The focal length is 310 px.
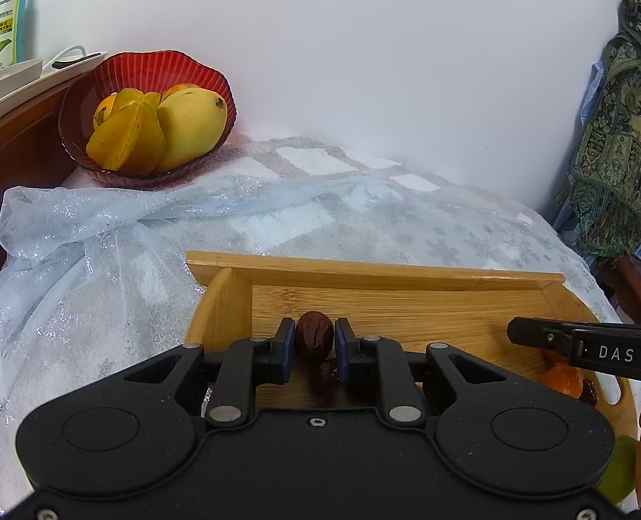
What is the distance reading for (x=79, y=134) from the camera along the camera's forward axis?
23.5 cm

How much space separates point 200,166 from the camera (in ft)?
1.031

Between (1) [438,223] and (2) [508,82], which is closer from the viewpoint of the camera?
(1) [438,223]

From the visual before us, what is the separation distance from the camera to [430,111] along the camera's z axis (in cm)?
46.3

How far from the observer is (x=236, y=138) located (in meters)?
0.426

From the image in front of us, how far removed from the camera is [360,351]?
0.346ft

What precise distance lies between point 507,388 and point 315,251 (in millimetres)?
201

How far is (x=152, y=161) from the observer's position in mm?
256

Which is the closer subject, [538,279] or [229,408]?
[229,408]

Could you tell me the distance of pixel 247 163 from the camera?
355mm

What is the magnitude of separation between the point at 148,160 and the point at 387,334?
26.2cm

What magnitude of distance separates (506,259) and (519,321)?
0.587ft

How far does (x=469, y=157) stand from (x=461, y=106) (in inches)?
4.28

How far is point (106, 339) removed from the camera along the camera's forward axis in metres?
0.150

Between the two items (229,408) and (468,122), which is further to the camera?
(468,122)

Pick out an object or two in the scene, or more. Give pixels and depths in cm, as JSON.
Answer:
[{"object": "red bowl", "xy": [153, 70], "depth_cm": 30.8}]

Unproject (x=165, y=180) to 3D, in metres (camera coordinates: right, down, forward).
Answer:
(-0.155, -0.079, 0.272)

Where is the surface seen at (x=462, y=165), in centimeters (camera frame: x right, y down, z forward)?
(28.0, -18.6, 54.0)
